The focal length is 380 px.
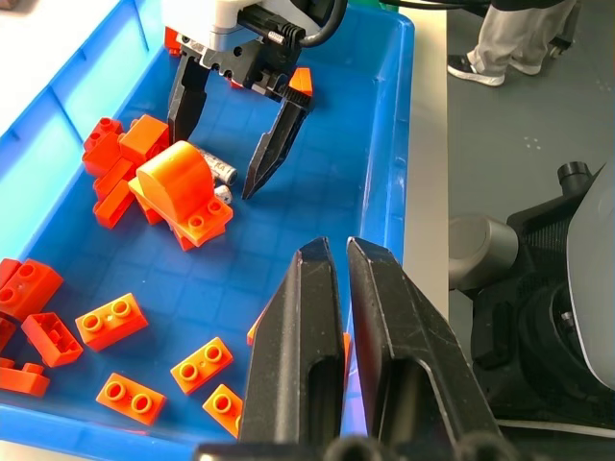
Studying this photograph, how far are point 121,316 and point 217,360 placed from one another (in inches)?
2.12

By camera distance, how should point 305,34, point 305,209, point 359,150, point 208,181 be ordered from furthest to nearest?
point 359,150
point 305,209
point 208,181
point 305,34

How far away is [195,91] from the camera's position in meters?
0.25

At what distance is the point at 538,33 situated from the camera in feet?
3.95

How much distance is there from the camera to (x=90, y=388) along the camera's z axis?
18.9cm

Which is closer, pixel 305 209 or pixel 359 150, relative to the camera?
pixel 305 209

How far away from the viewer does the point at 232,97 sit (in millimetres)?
308

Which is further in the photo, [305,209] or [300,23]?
[305,209]

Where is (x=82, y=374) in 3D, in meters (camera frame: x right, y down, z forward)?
(-0.116, 0.073, 0.192)

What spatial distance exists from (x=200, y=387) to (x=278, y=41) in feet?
0.60

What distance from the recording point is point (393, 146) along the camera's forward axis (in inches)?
8.80

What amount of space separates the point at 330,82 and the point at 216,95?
9.9cm

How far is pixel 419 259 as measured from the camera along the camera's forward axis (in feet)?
0.82

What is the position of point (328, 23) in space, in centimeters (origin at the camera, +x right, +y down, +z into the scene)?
(1.0, -10.4, 18.6)

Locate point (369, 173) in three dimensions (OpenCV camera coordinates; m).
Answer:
(0.046, -0.044, 0.284)

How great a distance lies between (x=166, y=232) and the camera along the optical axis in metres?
0.24

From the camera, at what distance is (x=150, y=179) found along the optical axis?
0.631 feet

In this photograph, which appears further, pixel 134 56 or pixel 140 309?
pixel 134 56

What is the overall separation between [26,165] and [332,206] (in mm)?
186

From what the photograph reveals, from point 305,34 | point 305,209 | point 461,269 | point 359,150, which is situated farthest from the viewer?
point 461,269

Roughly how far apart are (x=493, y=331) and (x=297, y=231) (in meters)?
0.21

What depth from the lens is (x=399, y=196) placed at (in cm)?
20.6

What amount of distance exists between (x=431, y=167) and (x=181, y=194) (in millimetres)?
189
